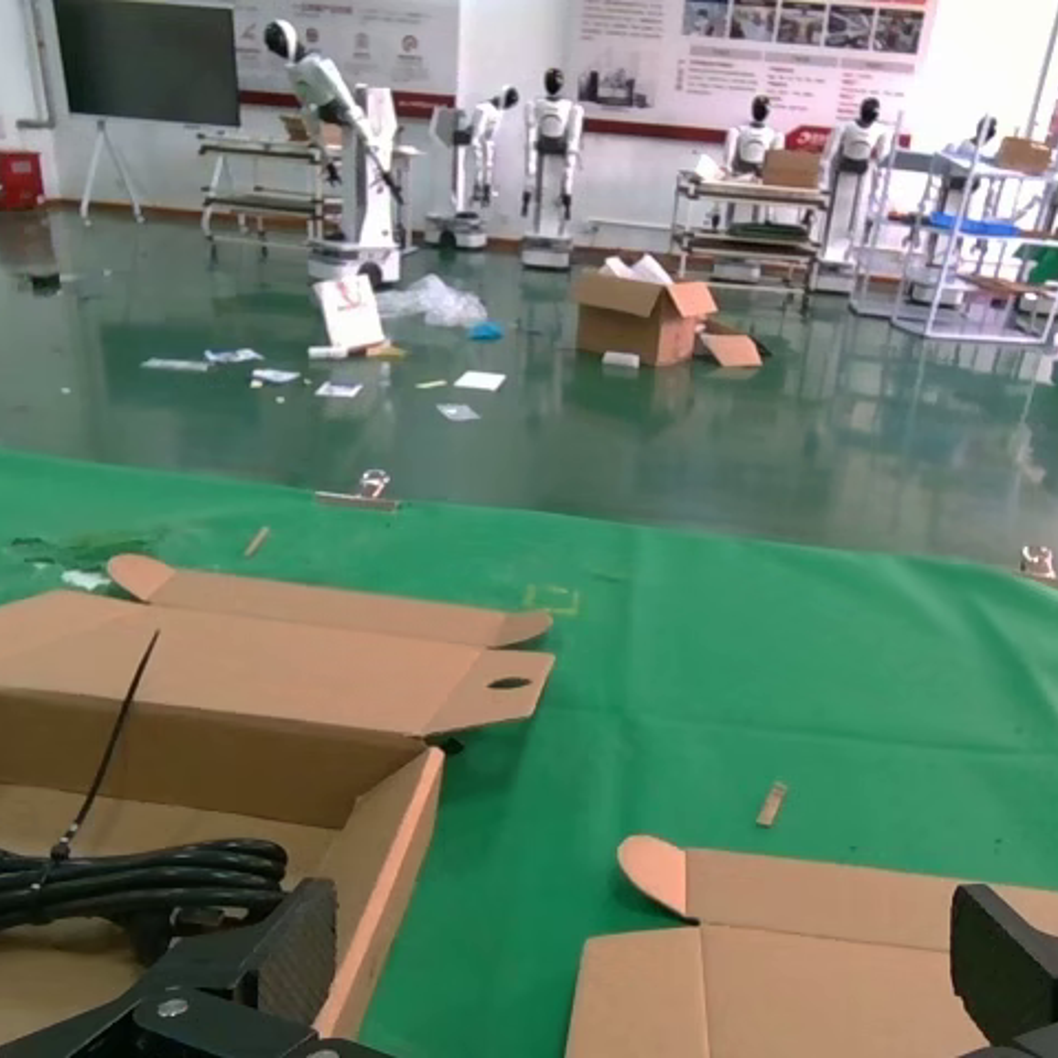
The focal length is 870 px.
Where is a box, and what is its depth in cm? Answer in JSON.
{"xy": [640, 318], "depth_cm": 395.3}
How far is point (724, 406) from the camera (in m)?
3.689
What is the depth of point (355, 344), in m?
3.814
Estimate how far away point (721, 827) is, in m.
0.425
